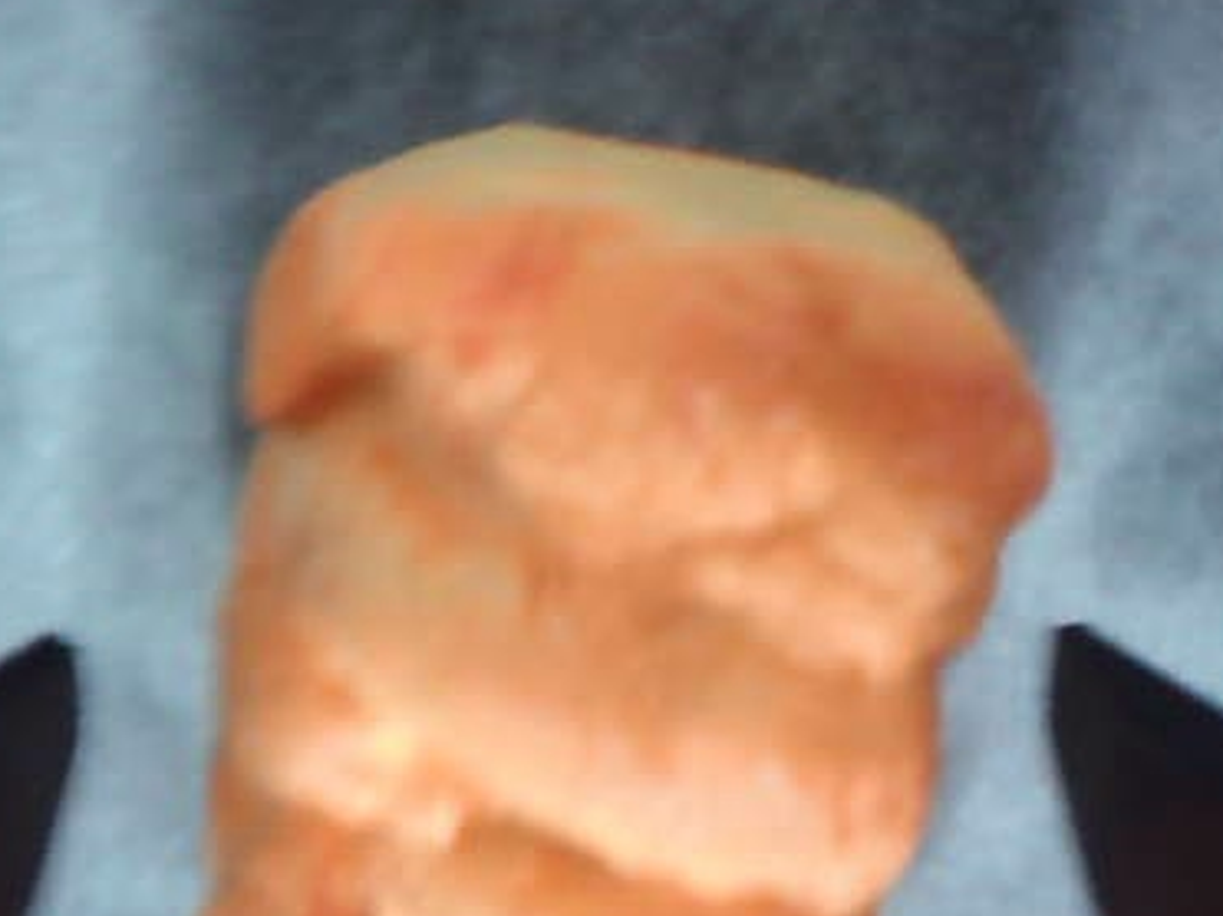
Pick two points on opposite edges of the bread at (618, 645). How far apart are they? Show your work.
True span ≈ 4.8 cm
Edges: (224, 608), (942, 676)
Span in the image = sqrt((942 - 224)^2 + (676 - 608)^2) = 721 px
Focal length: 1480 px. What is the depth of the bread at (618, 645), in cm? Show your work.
Depth = focal length * true span / span in the image = 1480 * 4.8 / 721 = 9.9 cm
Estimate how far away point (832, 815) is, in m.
0.09
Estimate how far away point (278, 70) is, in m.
0.13
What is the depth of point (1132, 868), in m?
0.11
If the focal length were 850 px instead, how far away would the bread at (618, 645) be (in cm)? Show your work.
Depth = focal length * true span / span in the image = 850 * 4.8 / 721 = 5.7 cm
